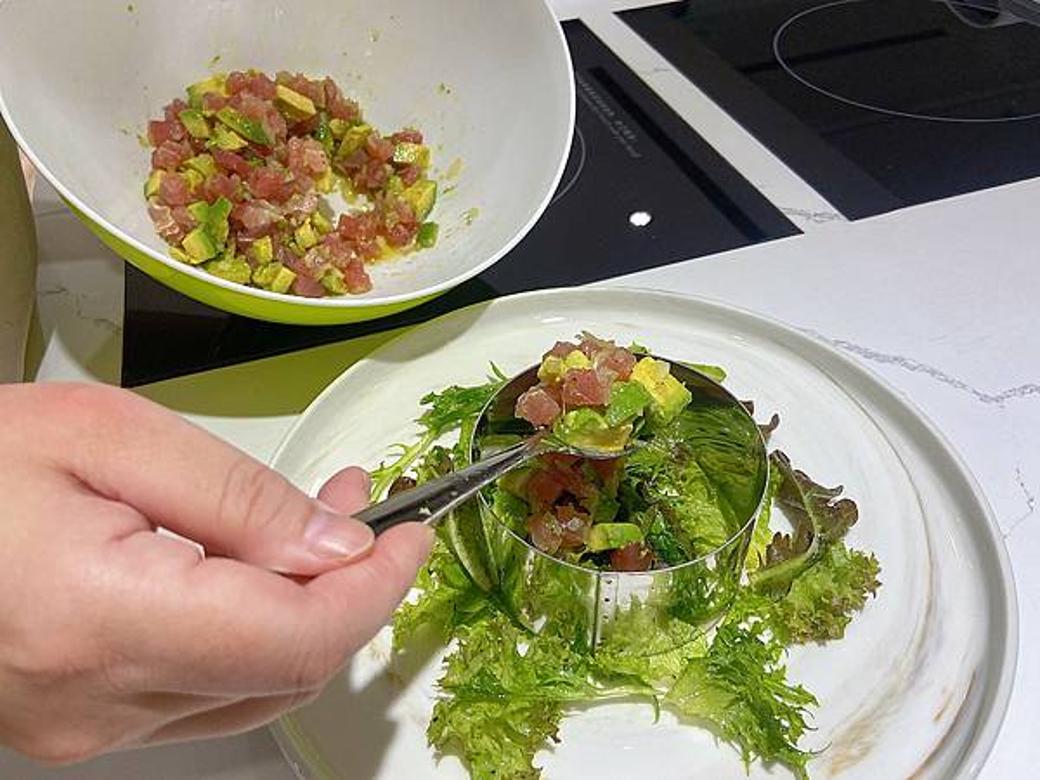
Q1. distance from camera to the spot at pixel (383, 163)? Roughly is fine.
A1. It's roughly 62 centimeters from the lens.

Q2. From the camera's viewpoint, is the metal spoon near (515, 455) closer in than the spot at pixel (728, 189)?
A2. Yes

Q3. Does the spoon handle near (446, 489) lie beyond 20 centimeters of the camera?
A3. Yes

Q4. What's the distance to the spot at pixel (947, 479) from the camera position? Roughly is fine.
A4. Depth: 51 centimeters.

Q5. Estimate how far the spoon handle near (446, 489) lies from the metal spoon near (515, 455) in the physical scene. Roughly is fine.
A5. I'd say 5 centimeters.

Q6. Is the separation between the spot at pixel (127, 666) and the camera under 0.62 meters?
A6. Yes

